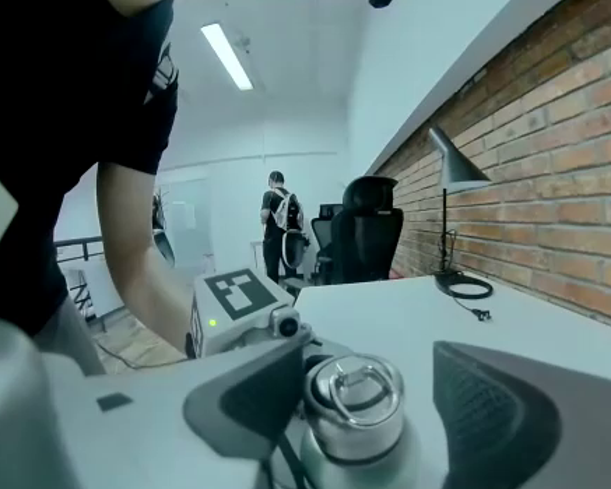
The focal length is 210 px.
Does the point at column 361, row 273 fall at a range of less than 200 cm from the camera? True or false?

true

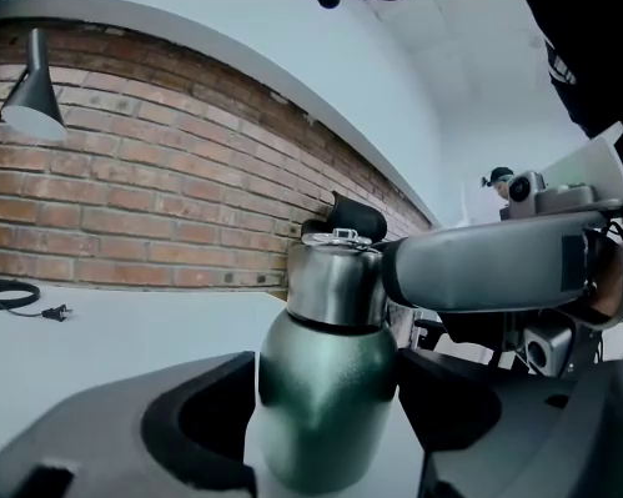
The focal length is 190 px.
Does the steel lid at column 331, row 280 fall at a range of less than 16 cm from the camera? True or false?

true

